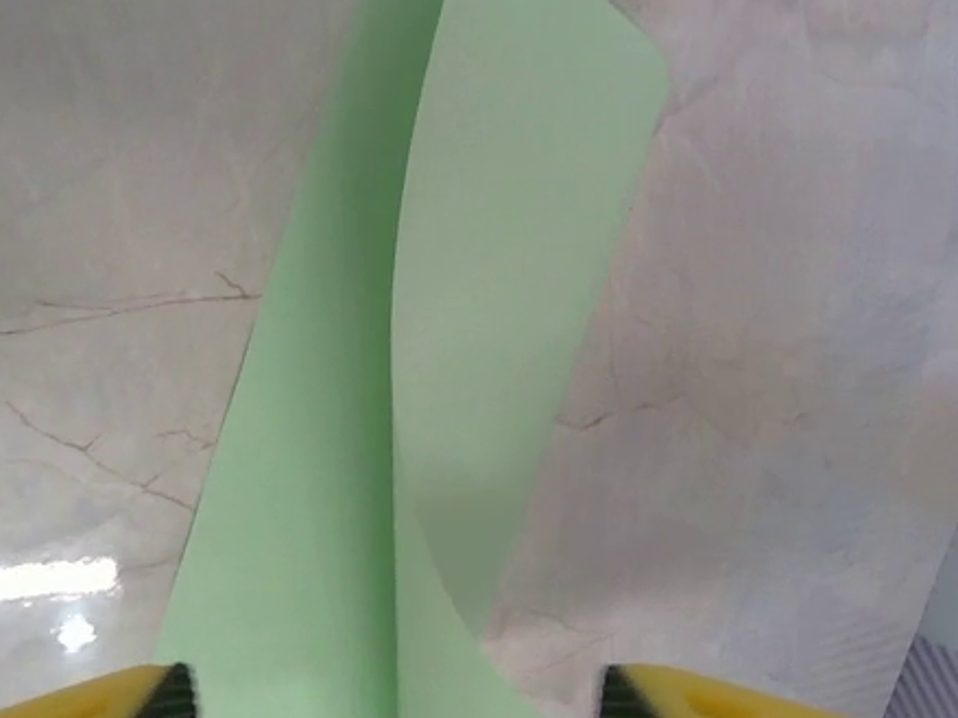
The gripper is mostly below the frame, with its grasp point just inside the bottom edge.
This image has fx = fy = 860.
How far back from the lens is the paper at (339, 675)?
Roughly 20.8 cm

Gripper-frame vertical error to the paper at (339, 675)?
8.2 cm down

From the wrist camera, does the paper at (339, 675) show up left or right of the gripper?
Left

